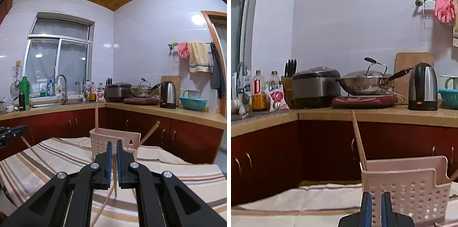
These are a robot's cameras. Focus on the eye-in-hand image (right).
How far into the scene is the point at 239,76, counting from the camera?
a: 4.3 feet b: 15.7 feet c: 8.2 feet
a
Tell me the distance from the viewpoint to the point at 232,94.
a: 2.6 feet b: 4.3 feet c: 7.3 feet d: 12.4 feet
b
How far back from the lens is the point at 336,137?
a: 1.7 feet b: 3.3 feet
b
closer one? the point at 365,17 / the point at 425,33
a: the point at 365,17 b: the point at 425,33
b
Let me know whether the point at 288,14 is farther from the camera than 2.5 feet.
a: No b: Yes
b
